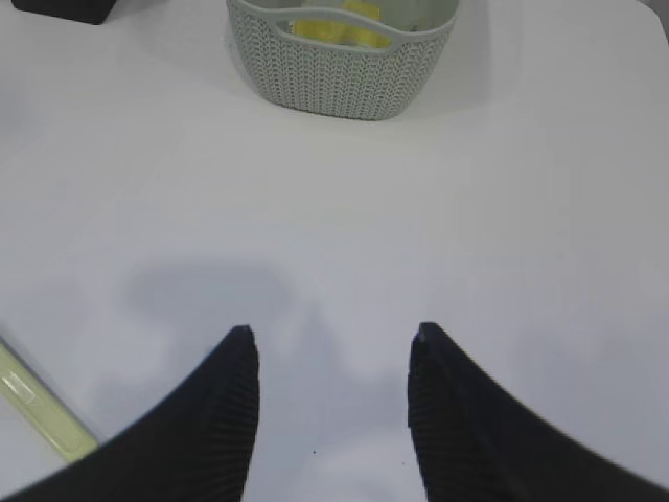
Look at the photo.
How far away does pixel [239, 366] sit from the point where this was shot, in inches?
3.8 inches

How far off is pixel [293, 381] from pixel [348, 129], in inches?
7.4 inches

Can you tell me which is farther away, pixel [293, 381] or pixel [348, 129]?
pixel [348, 129]

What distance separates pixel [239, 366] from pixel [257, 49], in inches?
11.1 inches

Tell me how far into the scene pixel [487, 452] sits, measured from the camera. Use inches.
2.7 inches

